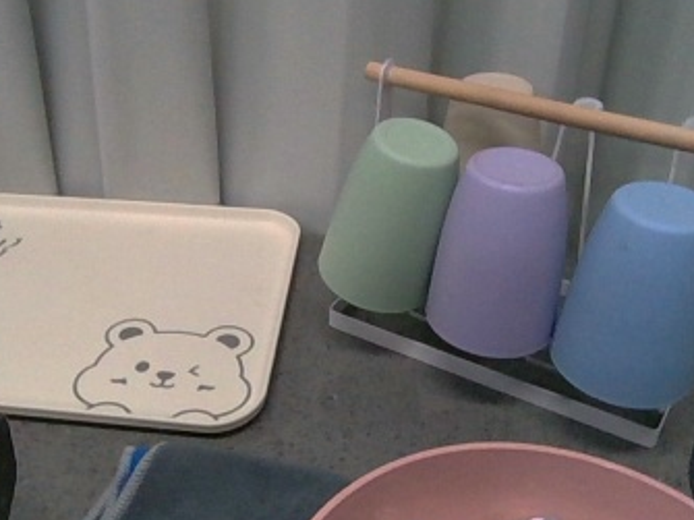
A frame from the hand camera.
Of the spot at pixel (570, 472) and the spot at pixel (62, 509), the spot at pixel (570, 472) is higher.
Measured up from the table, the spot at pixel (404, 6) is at 8 inches.
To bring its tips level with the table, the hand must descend 11 inches.
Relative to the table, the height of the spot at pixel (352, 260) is 3 inches.
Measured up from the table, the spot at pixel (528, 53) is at 7 inches.
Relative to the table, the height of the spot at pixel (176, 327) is 0 inches.
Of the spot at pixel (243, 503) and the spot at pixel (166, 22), the spot at pixel (243, 503) is lower.
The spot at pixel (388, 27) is 7 inches above the table.
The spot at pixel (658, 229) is 6 inches above the table.
